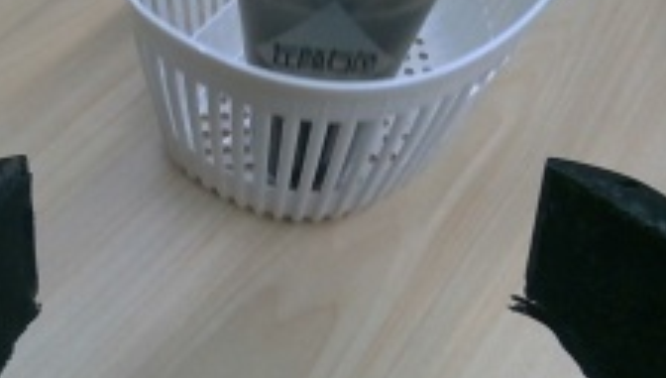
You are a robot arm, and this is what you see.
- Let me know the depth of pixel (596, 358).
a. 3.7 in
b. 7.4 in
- a. 3.7 in
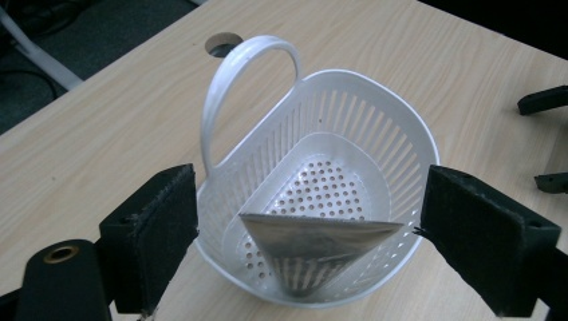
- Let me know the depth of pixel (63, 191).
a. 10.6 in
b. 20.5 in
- a. 10.6 in
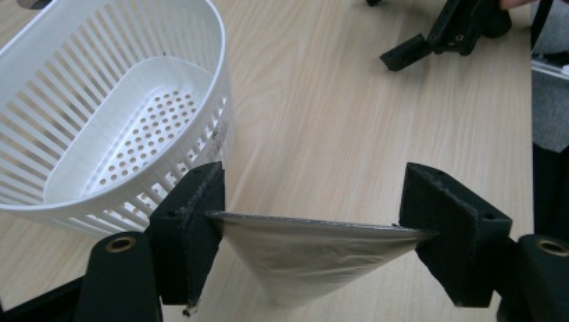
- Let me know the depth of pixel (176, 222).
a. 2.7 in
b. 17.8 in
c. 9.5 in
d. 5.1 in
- a. 2.7 in
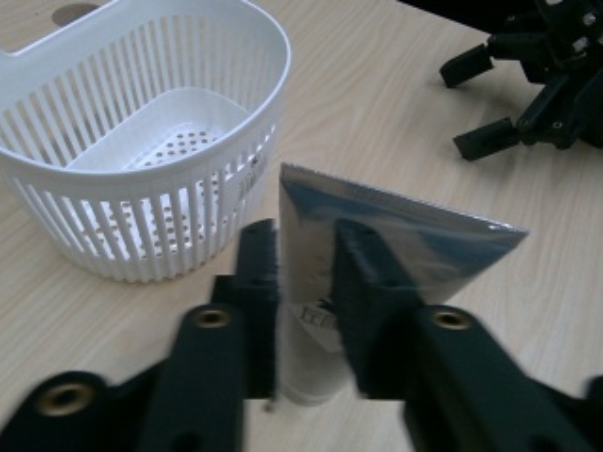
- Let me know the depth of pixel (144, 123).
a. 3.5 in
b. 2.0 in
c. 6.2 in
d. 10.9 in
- d. 10.9 in
